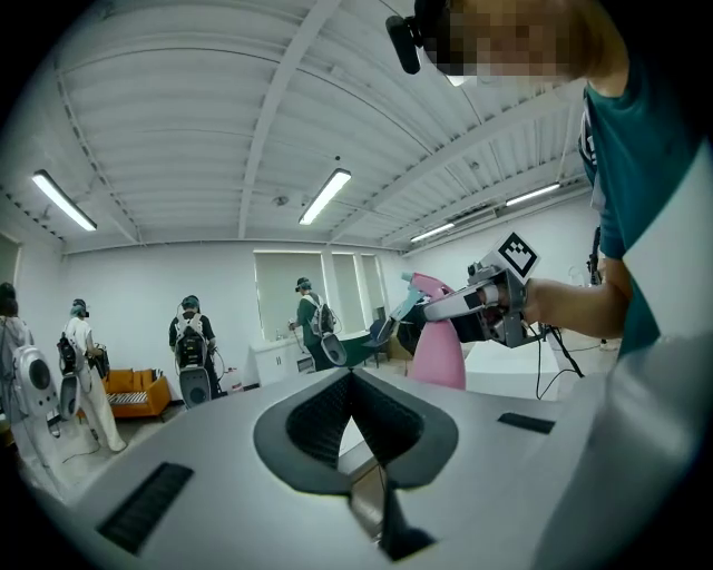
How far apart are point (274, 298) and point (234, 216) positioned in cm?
172.3

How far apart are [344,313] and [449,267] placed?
334.1 centimetres

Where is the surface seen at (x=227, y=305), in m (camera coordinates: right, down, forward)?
(-2.352, 0.371, 2.621)

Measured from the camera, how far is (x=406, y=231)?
13.890 feet

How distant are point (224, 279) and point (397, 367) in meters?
3.649

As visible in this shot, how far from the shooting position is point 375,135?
1.459 m

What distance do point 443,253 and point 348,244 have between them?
2.890 meters

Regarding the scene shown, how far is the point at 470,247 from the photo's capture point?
4127mm

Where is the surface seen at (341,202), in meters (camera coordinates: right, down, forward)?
(-0.250, -1.360, 2.567)

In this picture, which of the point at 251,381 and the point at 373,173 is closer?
the point at 373,173

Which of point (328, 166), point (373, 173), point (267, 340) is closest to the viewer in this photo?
point (328, 166)

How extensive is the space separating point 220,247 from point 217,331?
155.5cm

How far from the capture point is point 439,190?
272.4cm

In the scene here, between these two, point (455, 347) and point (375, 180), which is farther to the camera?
point (375, 180)

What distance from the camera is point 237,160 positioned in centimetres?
135.0

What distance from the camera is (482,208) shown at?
342.2cm

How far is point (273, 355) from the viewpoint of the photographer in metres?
2.486

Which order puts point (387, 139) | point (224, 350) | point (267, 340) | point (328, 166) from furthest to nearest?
point (267, 340)
point (224, 350)
point (328, 166)
point (387, 139)

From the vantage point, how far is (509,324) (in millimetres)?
175

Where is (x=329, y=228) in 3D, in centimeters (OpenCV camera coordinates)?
(-62.5, -128.4, 366.9)

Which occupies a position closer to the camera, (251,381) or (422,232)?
(251,381)

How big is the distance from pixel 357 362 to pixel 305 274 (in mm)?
2240

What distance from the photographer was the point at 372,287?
4.918 metres
